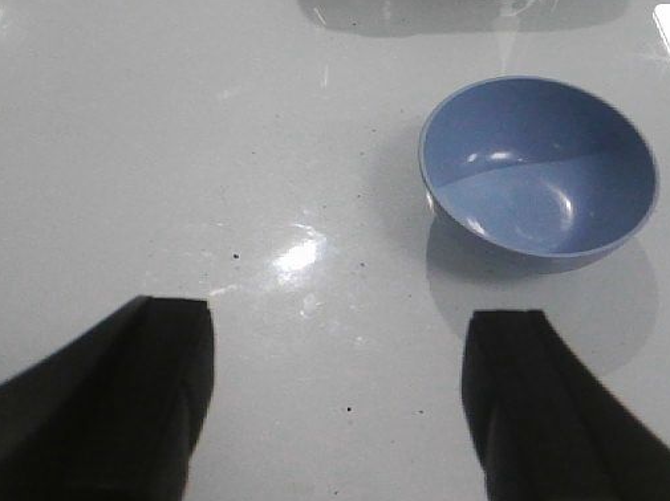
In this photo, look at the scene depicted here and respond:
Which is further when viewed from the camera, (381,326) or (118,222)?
(118,222)

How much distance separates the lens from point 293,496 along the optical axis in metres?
0.333

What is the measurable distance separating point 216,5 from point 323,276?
0.892 ft

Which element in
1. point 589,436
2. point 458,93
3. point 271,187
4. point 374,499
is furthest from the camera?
point 271,187

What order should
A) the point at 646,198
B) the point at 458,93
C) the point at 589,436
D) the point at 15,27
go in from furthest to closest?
the point at 15,27 > the point at 458,93 > the point at 646,198 > the point at 589,436

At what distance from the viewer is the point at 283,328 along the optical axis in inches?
14.86

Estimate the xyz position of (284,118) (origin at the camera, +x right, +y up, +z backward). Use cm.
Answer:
(-3.6, 9.5, -46.2)

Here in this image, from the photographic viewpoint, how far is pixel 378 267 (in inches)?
15.66

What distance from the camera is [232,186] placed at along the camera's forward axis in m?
0.431

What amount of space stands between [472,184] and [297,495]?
215mm

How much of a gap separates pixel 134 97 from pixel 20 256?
14.2 centimetres

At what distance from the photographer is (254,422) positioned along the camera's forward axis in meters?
0.351

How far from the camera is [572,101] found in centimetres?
40.2

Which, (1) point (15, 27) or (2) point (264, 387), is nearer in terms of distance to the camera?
(2) point (264, 387)

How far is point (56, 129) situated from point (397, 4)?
0.283 m

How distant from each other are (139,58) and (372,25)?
7.25 inches

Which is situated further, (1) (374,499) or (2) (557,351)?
(1) (374,499)

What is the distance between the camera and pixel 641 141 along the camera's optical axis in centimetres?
37.6

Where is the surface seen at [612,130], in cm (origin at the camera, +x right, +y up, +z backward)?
(17.0, 7.3, -39.2)

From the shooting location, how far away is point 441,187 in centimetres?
41.3

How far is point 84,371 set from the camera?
8.8cm

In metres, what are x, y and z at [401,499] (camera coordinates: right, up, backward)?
(0.033, -0.121, -0.332)

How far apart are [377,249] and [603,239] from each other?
13.1cm
